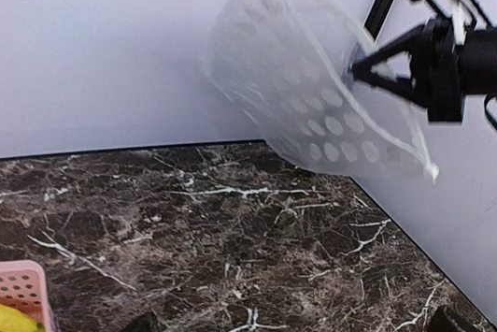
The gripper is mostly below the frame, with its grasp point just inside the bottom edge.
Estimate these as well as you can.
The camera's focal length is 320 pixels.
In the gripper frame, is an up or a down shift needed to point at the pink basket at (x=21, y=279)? Down
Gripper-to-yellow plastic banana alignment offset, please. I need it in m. 0.242 m left, 0.137 m down
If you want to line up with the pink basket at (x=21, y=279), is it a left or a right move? Left
